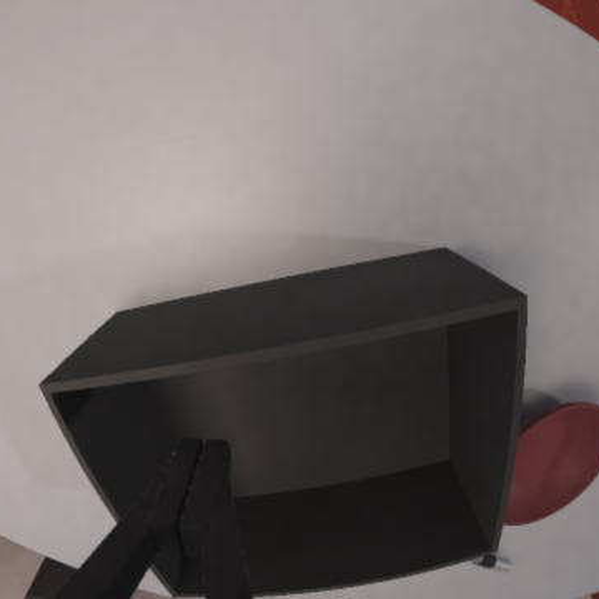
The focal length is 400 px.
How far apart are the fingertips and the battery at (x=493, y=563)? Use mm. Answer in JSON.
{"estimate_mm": 313}

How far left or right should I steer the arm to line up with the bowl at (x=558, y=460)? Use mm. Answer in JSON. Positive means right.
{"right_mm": 229}

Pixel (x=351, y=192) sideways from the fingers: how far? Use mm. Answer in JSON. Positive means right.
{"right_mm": 56}

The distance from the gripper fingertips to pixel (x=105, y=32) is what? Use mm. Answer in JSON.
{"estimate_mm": 205}

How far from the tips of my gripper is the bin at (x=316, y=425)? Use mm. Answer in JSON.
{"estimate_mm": 116}

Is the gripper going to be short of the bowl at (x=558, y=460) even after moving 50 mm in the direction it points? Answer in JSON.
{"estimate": true}

